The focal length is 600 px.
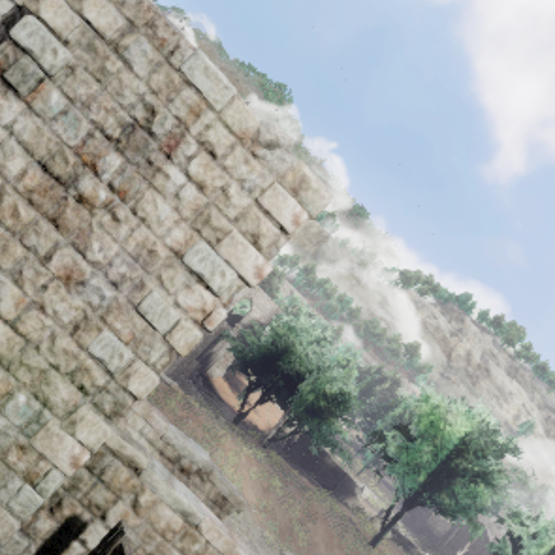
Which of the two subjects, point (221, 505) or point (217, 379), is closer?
point (221, 505)

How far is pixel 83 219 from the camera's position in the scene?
727 cm

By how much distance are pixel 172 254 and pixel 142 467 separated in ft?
11.5

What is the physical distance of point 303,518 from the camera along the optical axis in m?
43.2

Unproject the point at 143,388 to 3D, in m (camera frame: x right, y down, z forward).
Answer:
(-1.77, 1.40, 7.90)

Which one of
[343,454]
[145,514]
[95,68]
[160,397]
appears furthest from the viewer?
[343,454]

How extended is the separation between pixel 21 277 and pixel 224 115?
331cm

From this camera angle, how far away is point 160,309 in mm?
7787

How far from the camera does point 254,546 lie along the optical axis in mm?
37509

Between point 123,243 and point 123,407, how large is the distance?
213 cm

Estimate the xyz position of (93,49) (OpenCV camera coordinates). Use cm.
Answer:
(-229, -283, 692)

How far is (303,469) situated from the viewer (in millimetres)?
57468

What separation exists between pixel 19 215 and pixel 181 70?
2.75 m

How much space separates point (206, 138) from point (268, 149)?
0.86 metres

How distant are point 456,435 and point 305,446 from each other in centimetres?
1545

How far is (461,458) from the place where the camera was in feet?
150

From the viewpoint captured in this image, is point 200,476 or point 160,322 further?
point 200,476

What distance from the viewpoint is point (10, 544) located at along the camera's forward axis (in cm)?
880

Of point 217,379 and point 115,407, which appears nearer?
point 115,407

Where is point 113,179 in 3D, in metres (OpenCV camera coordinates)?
(-2.09, -1.24, 7.31)

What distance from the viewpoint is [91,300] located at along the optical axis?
24.6 ft

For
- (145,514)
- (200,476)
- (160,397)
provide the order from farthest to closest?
(160,397)
(200,476)
(145,514)

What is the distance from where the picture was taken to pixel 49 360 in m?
7.46
